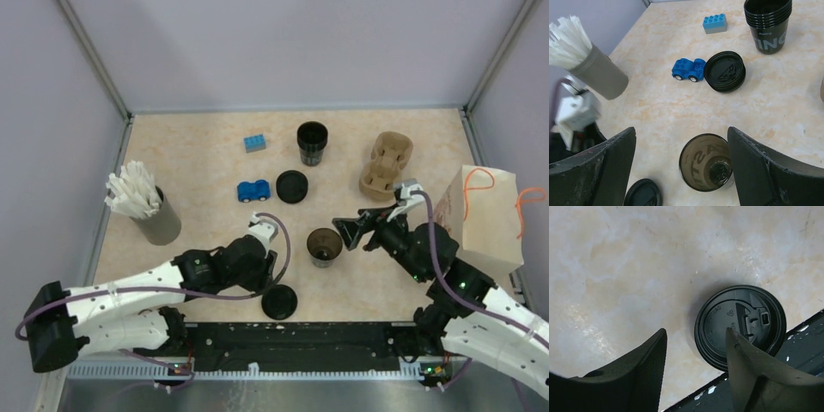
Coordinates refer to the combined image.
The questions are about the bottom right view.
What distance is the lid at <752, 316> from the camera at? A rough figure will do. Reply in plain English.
21 cm, roughly.

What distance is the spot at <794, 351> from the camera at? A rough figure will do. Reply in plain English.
25 cm, roughly.

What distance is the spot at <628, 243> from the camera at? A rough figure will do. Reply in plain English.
20 cm, roughly.

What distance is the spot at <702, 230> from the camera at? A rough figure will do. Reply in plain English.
20 cm, roughly.

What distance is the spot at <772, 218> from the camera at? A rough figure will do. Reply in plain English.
21 cm, roughly.

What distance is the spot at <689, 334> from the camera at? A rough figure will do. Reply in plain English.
23 cm, roughly.

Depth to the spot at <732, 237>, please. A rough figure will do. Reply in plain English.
About 21 cm.

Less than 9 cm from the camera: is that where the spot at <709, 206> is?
no

